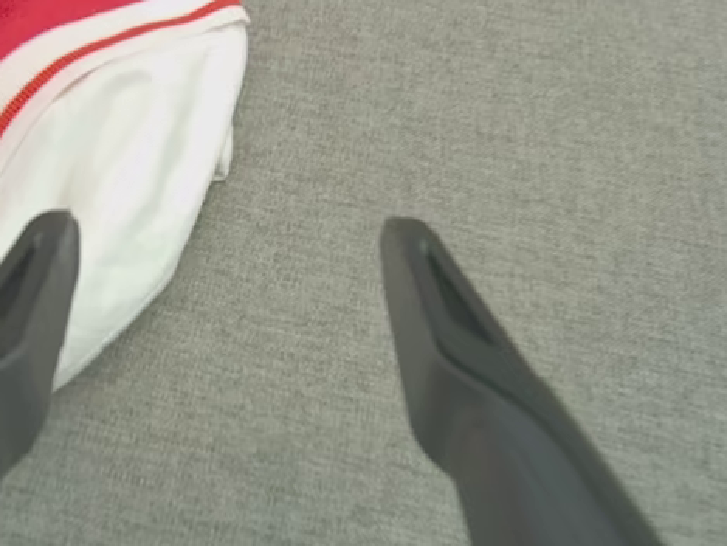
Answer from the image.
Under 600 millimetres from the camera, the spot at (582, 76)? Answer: yes
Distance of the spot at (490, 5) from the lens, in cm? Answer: 24.7 centimetres
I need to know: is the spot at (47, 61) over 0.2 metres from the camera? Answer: no
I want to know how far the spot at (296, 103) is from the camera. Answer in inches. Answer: 8.3 inches
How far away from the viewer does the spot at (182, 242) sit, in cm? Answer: 17.2 centimetres
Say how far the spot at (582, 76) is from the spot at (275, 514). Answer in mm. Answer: 156 millimetres
